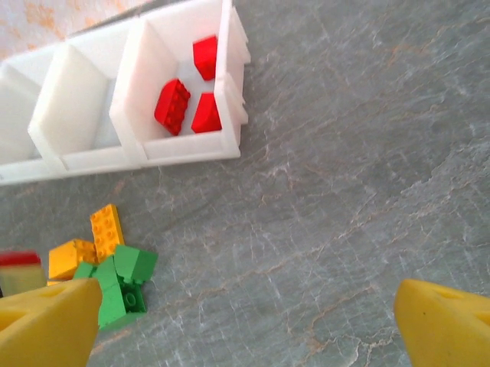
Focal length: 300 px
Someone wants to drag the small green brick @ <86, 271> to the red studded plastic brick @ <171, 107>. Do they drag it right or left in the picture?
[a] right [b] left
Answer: a
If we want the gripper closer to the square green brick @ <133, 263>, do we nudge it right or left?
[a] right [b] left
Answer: b
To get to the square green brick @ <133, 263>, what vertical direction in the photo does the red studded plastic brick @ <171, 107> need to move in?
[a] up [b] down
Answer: b
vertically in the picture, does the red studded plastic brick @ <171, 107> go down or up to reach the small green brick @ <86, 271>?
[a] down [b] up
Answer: a
